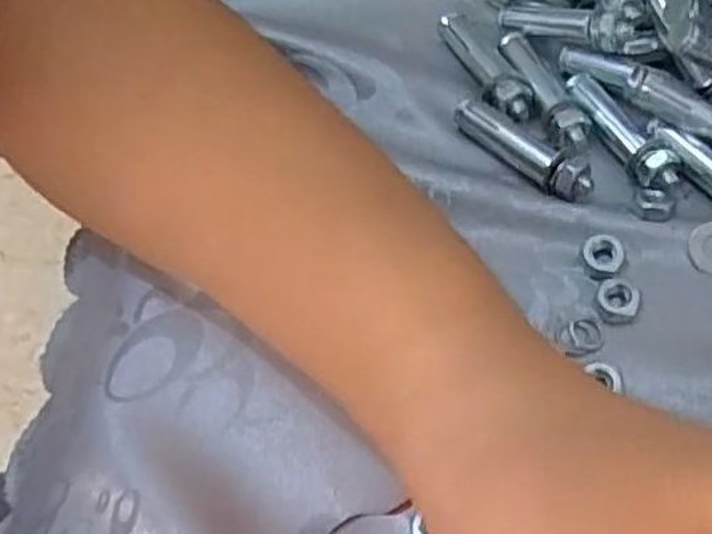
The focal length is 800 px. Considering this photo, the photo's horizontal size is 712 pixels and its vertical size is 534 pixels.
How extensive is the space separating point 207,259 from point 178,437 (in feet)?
0.168

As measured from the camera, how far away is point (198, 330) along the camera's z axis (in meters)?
0.248

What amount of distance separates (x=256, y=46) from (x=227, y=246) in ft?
0.241

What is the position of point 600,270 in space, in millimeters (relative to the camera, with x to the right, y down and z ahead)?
(75, 1, 233)

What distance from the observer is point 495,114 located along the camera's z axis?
0.265 m

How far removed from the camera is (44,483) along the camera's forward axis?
241 millimetres

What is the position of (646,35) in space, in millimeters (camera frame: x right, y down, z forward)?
(106, -85, 273)

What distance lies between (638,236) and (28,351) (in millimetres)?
1067

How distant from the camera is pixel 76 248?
30.5 centimetres

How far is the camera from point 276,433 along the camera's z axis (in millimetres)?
225

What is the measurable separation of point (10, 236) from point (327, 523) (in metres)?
1.151

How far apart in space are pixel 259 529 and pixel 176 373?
0.055 meters

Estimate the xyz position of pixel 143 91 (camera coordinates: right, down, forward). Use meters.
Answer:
(-0.053, -0.047, 0.224)

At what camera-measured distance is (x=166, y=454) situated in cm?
22.5

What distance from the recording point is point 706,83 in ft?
0.837

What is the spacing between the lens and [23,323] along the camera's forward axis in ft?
3.912

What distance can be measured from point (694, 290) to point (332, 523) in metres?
0.124

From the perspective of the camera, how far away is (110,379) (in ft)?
0.806
